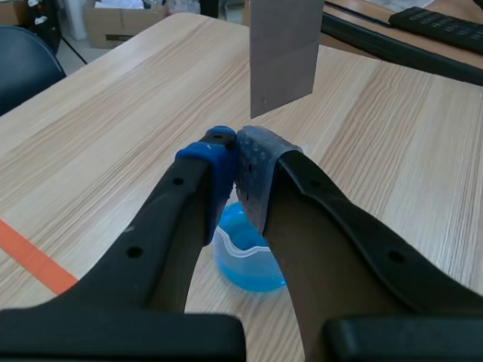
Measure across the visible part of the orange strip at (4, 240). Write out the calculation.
Actual size ≈ 1.9 cm
Opposite edges: (0, 247), (13, 230)
Apparent size = √((13 - 0)² + (247 - 230)²) = 21 px
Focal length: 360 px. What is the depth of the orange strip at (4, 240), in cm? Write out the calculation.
Depth = focal length · actual size / apparent size = 360 · 1.9 / 21 = 32.6 cm
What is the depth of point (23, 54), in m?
0.551
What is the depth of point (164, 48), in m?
0.619
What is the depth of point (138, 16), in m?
2.089
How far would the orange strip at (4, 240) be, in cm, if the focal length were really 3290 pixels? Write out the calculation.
Depth = focal length · actual size / apparent size = 3290 · 1.9 / 21 = 297.7 cm
